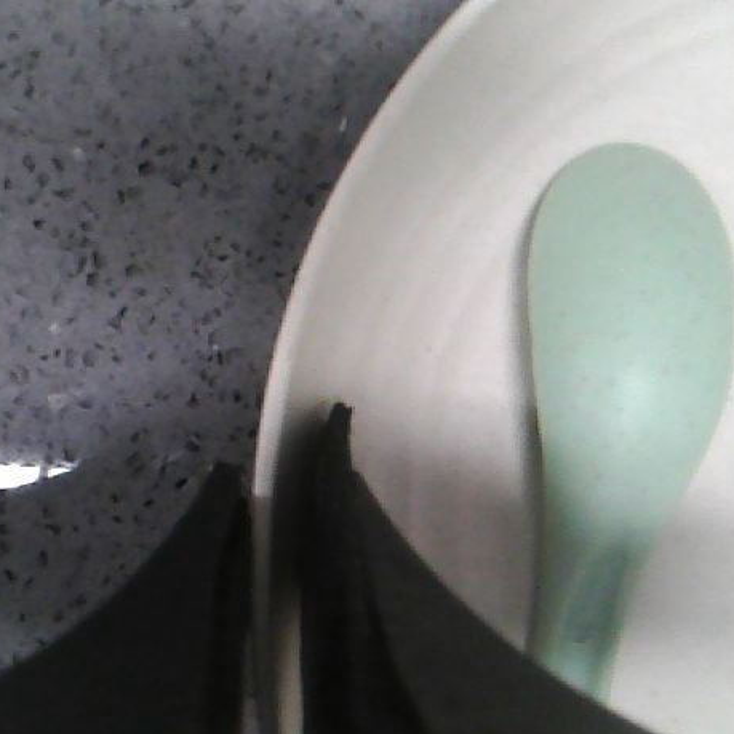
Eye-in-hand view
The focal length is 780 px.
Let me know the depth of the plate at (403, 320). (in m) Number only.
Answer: 0.141
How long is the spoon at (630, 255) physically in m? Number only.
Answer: 0.084
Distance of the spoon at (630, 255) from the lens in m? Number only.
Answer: 0.145
